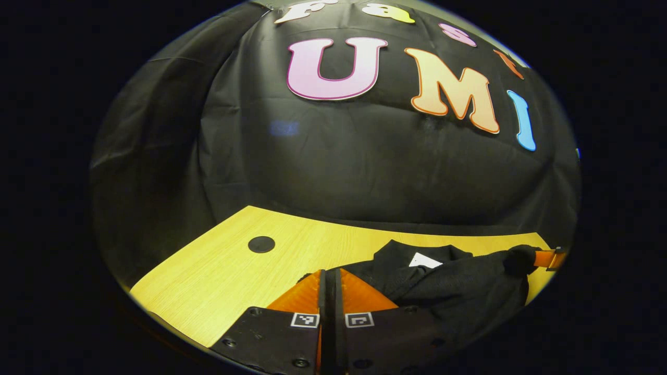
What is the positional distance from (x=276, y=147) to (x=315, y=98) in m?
0.190

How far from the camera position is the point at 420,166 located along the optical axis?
0.369 meters

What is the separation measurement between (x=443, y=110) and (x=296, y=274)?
20.71 inches

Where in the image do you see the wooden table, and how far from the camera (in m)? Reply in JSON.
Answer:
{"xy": [219, 276], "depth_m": 0.164}

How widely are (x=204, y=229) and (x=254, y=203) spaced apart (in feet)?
0.968

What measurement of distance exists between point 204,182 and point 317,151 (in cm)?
47.8

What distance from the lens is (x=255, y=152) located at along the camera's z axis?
45.5 centimetres

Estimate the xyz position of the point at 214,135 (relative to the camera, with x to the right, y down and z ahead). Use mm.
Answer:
(-444, -228, 464)

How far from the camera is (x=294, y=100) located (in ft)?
1.295

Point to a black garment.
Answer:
(459, 291)

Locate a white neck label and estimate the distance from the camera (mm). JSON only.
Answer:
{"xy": [424, 260], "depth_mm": 251}

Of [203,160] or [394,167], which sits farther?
[203,160]

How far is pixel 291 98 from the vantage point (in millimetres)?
395

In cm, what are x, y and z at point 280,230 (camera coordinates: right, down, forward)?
(-10.6, 9.1, 30.5)

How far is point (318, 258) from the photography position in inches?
9.45

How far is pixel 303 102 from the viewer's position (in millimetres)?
391

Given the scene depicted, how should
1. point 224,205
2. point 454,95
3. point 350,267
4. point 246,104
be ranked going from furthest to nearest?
point 224,205 → point 246,104 → point 454,95 → point 350,267

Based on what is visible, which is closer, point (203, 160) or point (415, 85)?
point (415, 85)

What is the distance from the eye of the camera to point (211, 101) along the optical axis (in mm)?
419

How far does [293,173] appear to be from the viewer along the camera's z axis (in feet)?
1.449
